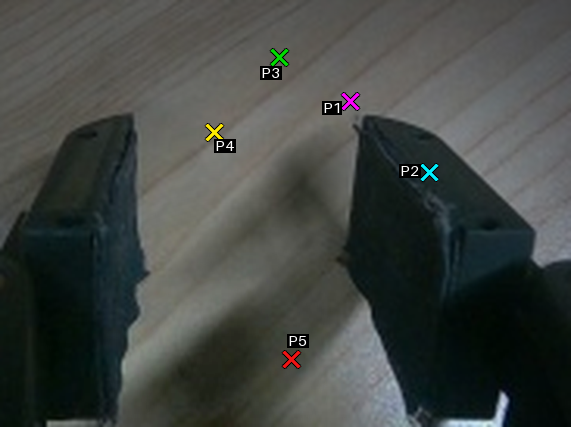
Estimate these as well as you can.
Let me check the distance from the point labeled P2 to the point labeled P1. about 4.4 centimeters
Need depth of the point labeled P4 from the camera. about 11.7 centimeters
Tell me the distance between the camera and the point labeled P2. about 8.2 centimeters
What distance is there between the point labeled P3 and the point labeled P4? about 1.9 centimeters
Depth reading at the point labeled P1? about 12.2 centimeters
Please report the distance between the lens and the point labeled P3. about 12.3 centimeters
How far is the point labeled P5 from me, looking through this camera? about 11.0 centimeters
